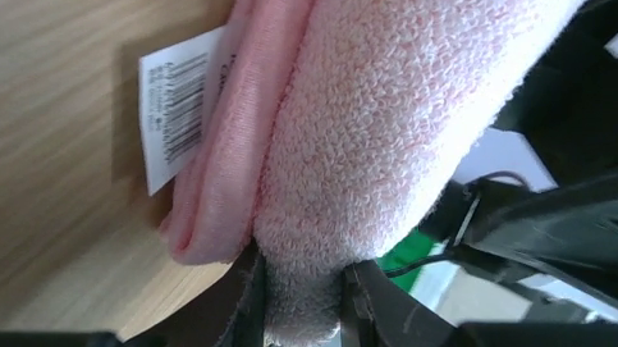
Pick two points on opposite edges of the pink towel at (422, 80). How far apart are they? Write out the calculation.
True span ≈ 4.8 cm
Opposite edges: (316, 1), (485, 127)
Apparent span = √((485 - 316)² + (127 - 1)²) = 211 px
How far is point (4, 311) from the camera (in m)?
0.092
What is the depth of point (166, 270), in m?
0.146
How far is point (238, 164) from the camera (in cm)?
12.1
